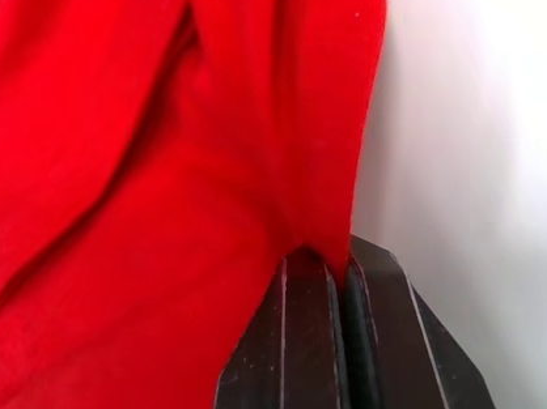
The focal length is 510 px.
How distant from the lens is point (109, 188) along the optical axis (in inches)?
4.85

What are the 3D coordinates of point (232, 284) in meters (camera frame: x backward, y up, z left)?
(-0.107, -0.016, 0.008)

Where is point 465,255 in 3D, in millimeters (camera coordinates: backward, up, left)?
(-102, -10, -39)

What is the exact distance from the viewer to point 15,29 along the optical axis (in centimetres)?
13.9

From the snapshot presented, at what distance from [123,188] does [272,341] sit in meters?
0.07

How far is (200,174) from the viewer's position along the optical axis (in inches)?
4.44

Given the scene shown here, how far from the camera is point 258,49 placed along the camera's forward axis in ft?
0.30

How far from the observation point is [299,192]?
8.8cm

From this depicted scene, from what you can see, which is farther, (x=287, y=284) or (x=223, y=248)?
(x=223, y=248)

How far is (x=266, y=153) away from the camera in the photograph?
0.10m

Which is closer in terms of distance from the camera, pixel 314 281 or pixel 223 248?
pixel 314 281

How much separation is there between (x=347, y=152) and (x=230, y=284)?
4.1cm

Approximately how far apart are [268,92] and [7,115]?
85 mm

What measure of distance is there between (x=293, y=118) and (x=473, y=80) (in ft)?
0.12

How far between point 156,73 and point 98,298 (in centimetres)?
5.3

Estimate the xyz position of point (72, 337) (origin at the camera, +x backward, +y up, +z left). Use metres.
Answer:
(-0.120, -0.030, 0.046)

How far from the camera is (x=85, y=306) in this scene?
0.395ft

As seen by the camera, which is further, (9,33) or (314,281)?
(9,33)

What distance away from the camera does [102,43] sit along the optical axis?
5.10 inches

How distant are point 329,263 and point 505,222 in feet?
0.14

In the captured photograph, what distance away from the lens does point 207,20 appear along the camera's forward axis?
0.336ft
